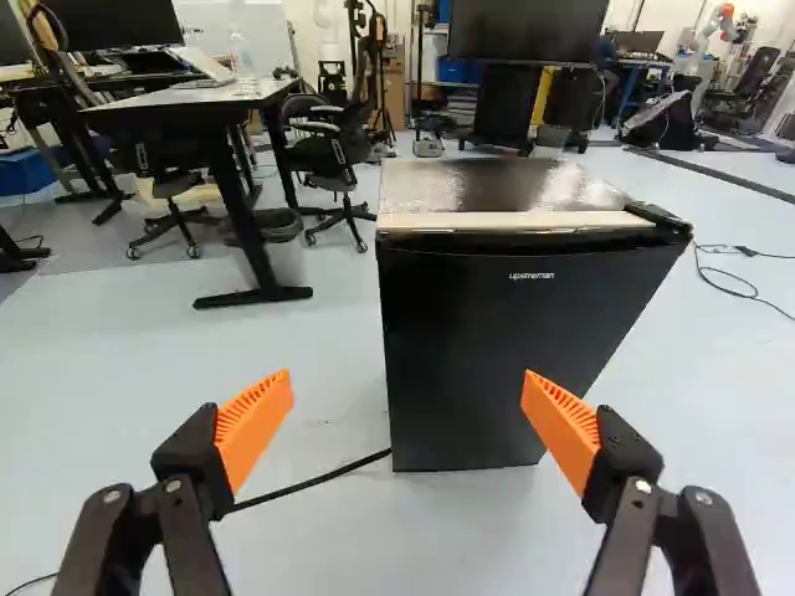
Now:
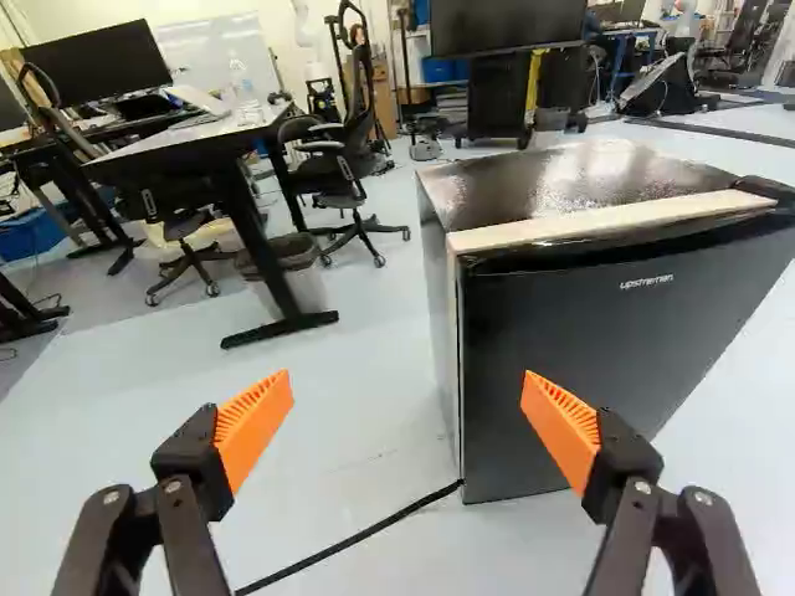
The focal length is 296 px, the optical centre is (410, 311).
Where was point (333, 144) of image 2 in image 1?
[330, 127]
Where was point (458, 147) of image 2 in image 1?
[461, 149]
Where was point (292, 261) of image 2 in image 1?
[273, 233]
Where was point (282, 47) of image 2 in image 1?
[300, 23]
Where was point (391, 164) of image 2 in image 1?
[393, 156]
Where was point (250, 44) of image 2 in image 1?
[271, 14]
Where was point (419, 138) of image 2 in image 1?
[423, 134]
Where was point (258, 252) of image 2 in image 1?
[240, 221]
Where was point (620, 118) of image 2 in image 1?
[620, 145]
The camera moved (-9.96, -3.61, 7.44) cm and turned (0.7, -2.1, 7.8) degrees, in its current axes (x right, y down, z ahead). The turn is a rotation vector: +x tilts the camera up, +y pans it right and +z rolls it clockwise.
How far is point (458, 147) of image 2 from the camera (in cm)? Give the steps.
Match in image 1: (461, 149)
Lens distortion: small
Without the rotation = (461, 149) rotated by (-0.7, 2.1, -7.8) degrees = (450, 147)
Parallax in x = 450 - 458 = -8 px, too small to triangulate
Estimated depth ≈ 407.1 cm
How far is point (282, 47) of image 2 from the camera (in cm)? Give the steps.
Match in image 1: (300, 23)
Lens distortion: too large to triangulate
Estimated depth ≈ 345.2 cm
